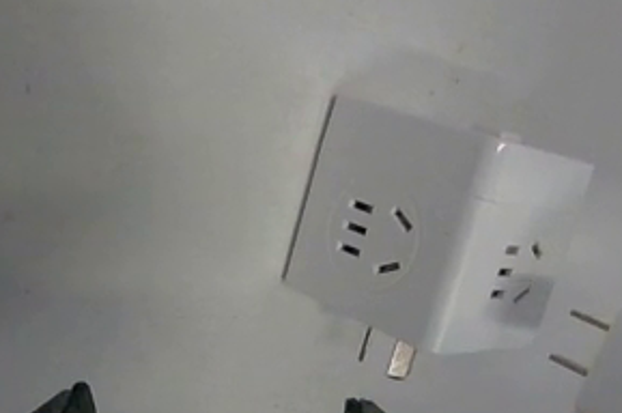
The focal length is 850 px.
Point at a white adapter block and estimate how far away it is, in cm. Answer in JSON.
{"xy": [433, 233], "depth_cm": 22.0}
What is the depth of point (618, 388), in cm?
19.7
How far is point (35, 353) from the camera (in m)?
0.206
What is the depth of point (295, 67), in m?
0.231
